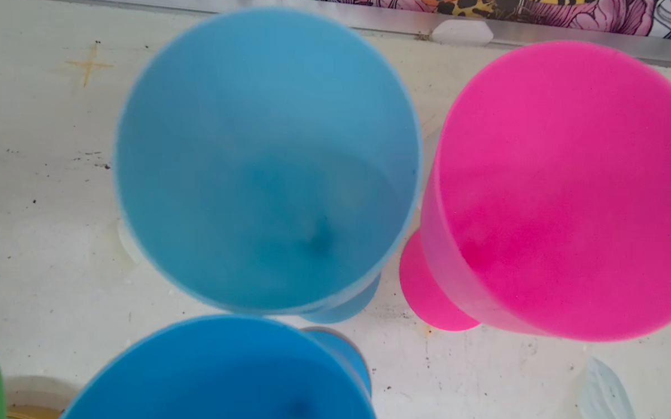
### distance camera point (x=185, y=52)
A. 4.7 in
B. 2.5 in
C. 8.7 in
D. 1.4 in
A. 4.7 in

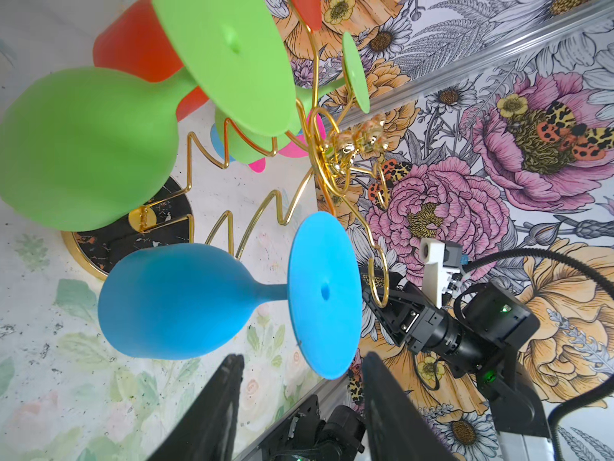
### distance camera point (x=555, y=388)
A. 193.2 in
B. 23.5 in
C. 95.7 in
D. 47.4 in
B. 23.5 in

